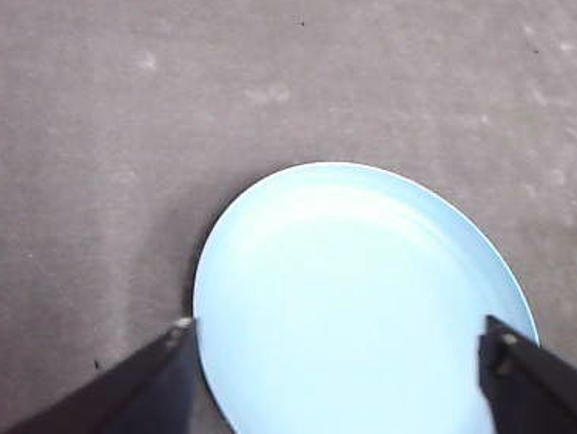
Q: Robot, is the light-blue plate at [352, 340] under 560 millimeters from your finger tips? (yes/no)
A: yes
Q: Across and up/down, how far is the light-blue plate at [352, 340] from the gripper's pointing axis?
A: right 7 millimeters; down 136 millimeters
